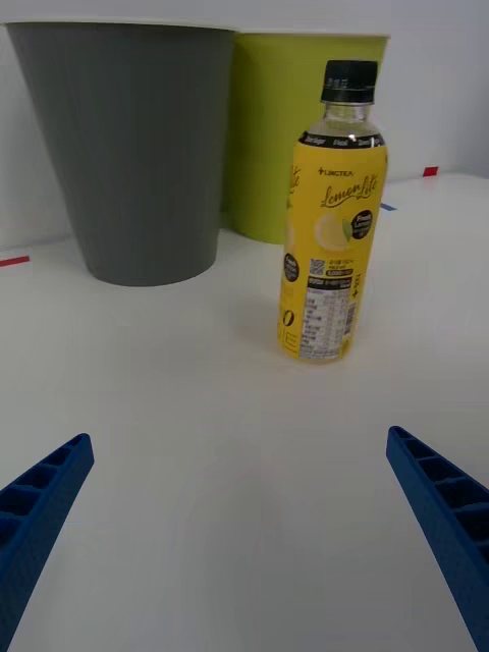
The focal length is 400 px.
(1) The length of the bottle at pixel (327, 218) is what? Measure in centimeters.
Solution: 20.3 cm end to end.
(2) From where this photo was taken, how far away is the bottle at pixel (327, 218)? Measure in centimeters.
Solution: It's 25.6 cm away.
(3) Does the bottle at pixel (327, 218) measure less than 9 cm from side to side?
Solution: yep
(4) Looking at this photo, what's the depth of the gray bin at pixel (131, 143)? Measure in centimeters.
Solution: The gray bin at pixel (131, 143) sits about 34.0 cm away.
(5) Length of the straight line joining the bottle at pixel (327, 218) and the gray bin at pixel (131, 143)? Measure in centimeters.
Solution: Roughly 19.2 cm in a straight line.
